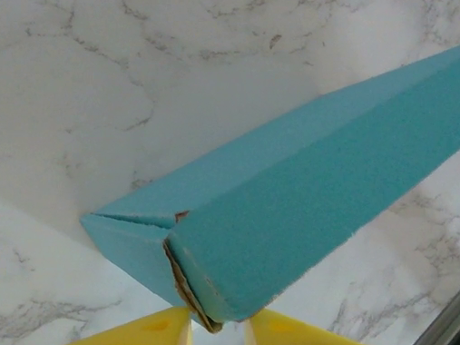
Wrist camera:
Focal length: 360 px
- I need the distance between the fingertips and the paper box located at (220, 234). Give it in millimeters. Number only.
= 27
